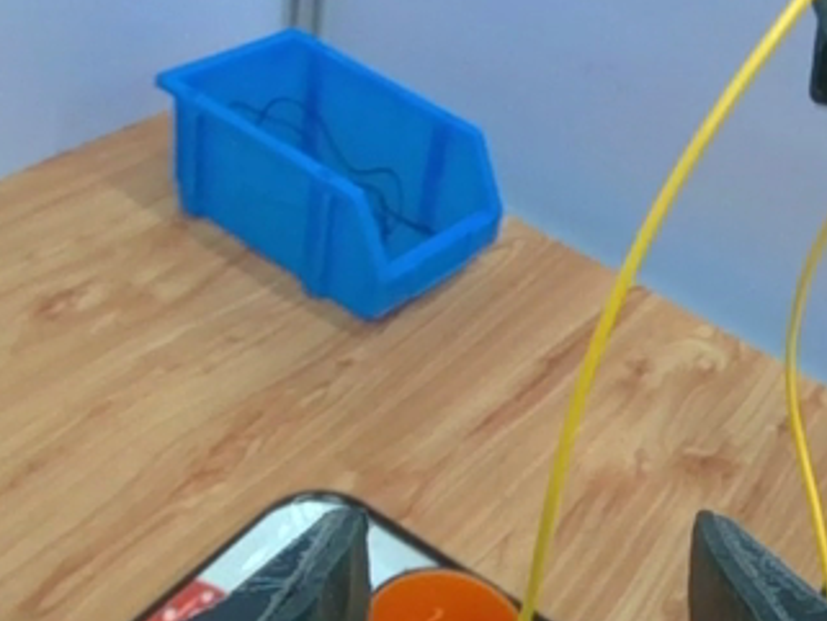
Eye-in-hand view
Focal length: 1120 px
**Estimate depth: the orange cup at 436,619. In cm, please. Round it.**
~59 cm

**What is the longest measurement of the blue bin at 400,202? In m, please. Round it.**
~0.27 m

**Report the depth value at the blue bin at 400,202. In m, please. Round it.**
~0.95 m

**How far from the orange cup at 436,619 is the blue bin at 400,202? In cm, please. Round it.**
~46 cm

